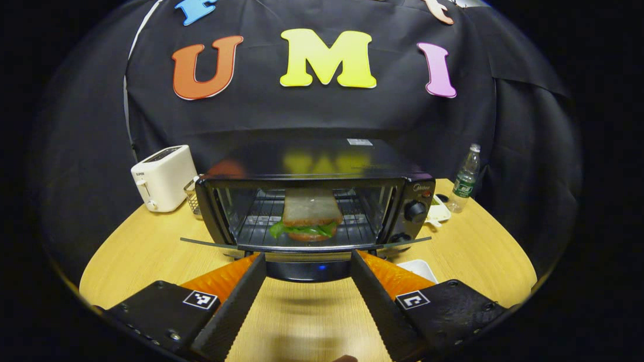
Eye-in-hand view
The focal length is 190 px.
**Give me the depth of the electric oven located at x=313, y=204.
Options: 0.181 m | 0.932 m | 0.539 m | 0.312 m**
0.312 m

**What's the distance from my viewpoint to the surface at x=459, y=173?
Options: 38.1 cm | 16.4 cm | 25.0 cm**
38.1 cm

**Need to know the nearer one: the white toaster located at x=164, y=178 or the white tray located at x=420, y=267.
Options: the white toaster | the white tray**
the white tray

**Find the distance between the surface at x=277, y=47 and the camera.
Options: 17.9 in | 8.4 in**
17.9 in

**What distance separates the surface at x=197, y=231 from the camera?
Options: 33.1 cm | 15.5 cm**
33.1 cm

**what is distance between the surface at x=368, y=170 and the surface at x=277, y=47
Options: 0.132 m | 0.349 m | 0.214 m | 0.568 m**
0.568 m

